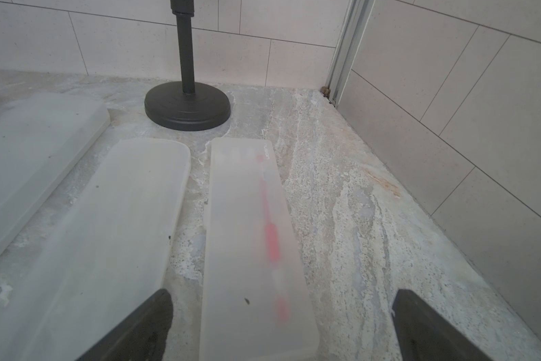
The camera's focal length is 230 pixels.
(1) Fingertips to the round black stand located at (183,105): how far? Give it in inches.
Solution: That's about 11.2 inches.
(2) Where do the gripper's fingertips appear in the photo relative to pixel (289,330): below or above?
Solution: The gripper's fingertips appear above pixel (289,330) in the photo.
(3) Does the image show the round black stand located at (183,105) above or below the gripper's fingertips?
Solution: In the image, the round black stand located at (183,105) is above the gripper's fingertips.
